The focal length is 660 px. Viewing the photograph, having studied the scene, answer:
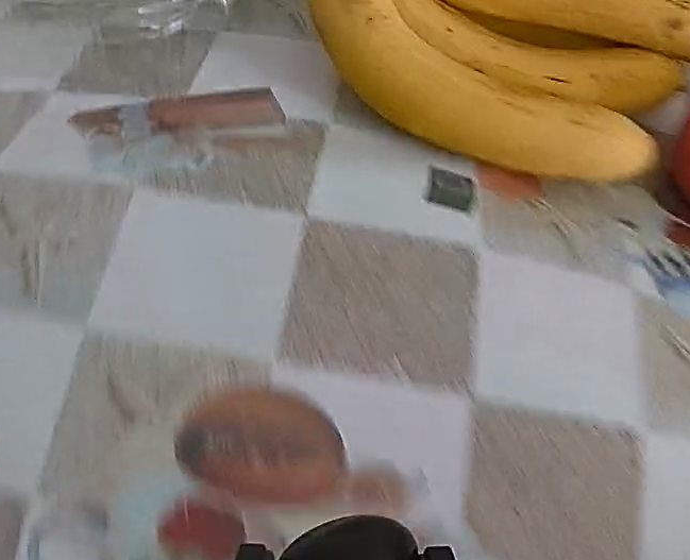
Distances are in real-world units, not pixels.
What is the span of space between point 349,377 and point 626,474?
0.10m

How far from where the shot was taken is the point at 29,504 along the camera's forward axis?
17.4 centimetres

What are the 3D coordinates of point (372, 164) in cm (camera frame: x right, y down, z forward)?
(1.1, -4.8, 26.7)

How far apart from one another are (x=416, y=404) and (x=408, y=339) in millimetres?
24

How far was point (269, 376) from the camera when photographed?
8.19 inches

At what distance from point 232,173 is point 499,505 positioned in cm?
15.9

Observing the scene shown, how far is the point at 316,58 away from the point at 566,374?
19.2 centimetres

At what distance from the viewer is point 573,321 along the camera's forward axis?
235mm

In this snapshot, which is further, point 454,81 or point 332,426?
point 454,81

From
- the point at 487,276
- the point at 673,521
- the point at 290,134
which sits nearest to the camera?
the point at 673,521

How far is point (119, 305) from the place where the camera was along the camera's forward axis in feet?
0.71

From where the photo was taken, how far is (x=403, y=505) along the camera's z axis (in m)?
0.19

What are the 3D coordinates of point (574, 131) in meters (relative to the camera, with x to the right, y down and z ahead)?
(0.095, -0.064, 0.257)

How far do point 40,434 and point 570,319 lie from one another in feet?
0.62

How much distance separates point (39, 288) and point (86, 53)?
14.7cm

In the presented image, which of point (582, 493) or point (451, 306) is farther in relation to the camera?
point (451, 306)

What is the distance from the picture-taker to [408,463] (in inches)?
7.76

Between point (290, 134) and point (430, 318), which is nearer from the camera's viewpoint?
point (430, 318)

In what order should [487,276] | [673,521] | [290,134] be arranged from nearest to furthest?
[673,521], [487,276], [290,134]

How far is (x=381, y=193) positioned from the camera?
257 mm

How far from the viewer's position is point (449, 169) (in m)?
0.27

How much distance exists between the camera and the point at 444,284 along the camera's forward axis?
0.24 metres

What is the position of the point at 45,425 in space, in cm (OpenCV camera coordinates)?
(-9.6, 4.4, 18.9)
